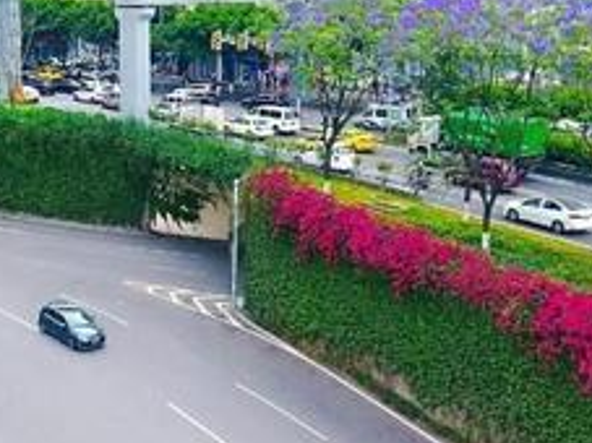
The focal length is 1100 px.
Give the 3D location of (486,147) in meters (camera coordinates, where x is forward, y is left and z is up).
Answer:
(30.12, -4.97, 2.01)

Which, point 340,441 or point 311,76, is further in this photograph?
point 311,76

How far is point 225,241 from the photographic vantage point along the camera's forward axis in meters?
38.1

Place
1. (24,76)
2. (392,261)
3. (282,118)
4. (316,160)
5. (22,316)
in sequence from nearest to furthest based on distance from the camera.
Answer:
(392,261) → (22,316) → (316,160) → (282,118) → (24,76)

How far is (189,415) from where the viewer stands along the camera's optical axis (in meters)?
25.0

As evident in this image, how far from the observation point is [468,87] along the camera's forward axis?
2955 cm

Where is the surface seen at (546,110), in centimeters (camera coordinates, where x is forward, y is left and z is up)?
(3144, -681, 310)

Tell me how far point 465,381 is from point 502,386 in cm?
111

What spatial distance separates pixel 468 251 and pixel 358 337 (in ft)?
13.1

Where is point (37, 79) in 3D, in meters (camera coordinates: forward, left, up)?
(73.99, 17.70, 9.72)

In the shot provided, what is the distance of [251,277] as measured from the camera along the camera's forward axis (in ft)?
104

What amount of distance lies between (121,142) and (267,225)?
33.4 ft

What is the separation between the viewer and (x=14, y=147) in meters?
41.5

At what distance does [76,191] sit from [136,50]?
256 inches

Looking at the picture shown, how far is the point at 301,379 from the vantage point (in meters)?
27.6

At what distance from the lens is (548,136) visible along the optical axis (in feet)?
139

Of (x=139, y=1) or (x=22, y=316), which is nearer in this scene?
(x=22, y=316)

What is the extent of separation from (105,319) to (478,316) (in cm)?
1167

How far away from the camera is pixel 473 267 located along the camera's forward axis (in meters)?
23.8

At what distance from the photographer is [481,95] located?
2939 cm

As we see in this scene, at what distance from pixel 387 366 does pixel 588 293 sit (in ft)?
18.7

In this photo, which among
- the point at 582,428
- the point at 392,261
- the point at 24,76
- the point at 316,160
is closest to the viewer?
the point at 582,428

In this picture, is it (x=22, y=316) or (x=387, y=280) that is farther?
(x=22, y=316)
